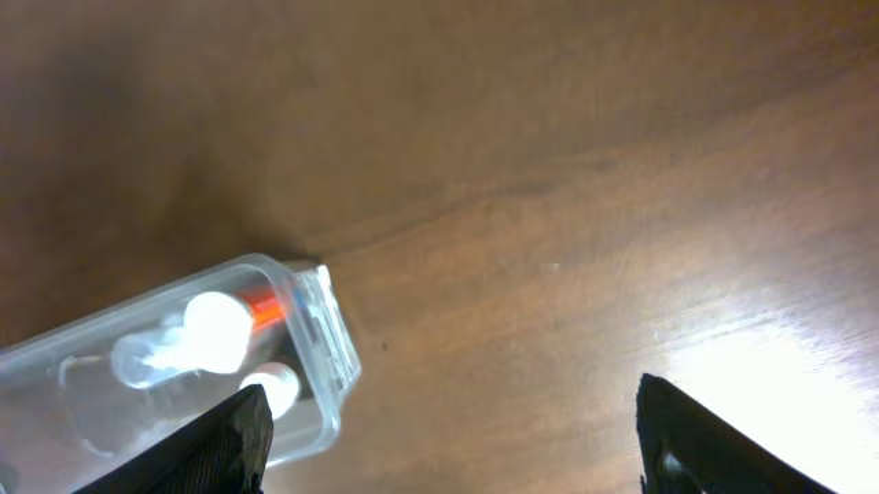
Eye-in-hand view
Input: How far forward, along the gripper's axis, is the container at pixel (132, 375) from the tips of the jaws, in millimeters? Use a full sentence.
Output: Moving straight along its axis, the tool tip reaches the level of the container at pixel (132, 375) after 119 mm.
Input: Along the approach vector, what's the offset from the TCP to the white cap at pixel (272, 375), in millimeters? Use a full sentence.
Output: In the pointing direction, the distance still to close between the jaws and the white cap at pixel (272, 375) is 137 mm.
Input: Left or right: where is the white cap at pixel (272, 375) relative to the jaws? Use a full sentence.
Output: To line up with the white cap at pixel (272, 375), the gripper must shift left.
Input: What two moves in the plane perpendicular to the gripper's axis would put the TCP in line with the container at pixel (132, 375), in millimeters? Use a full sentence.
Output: The alignment correction needed for the container at pixel (132, 375) in the gripper's frame is 168 mm to the left and 96 mm down.
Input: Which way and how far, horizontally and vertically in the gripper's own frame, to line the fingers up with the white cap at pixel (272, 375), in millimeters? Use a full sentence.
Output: Aligning the claw with the white cap at pixel (272, 375) in the end effector's frame takes 98 mm to the left and 110 mm down.
